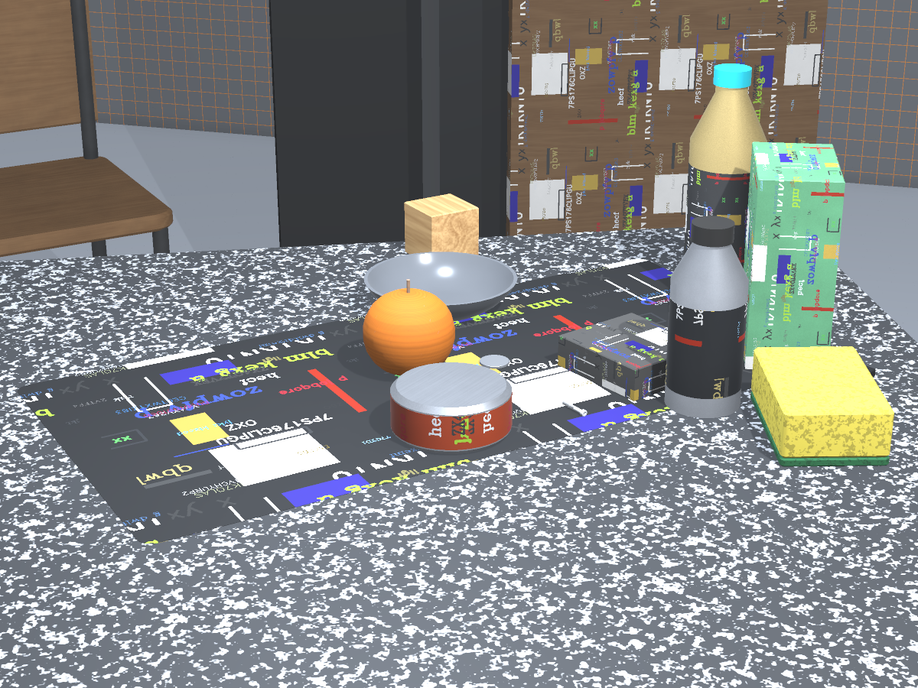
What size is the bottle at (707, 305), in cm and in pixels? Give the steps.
Real size ≈ 14.4 cm
Edges: (701, 417), (713, 215)
Size in the image = √((713 - 701)² + (417 - 215)²) = 202 px
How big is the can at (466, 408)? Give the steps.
Real size ≈ 8.3 cm
Edges: (390, 408), (512, 408)
Size in the image = 512 - 390 = 122 px
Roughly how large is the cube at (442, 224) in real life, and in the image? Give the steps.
Real size ≈ 6.6 cm
Edges: (405, 224), (478, 224)
Size in the image = 478 - 405 = 73 px
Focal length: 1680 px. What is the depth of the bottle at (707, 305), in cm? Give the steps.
Distance = focal length × real size / size in the image = 1680 × 14.4 / 202 = 119.8 cm
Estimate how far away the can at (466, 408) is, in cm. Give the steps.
Distance = focal length × real size / size in the image = 1680 × 8.3 / 122 = 114.3 cm
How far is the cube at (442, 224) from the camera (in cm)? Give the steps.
Distance = focal length × real size / size in the image = 1680 × 6.6 / 73 = 151.9 cm
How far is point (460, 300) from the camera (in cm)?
140.5
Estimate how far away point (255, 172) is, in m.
4.71
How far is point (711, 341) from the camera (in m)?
1.18
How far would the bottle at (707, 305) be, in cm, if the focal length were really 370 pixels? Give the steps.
Distance = focal length × real size / size in the image = 370 × 14.4 / 202 = 26.4 cm
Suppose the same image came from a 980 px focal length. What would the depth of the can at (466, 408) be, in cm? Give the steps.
Distance = focal length × real size / size in the image = 980 × 8.3 / 122 = 66.7 cm
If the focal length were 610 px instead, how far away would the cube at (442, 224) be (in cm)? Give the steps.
Distance = focal length × real size / size in the image = 610 × 6.6 / 73 = 55.2 cm
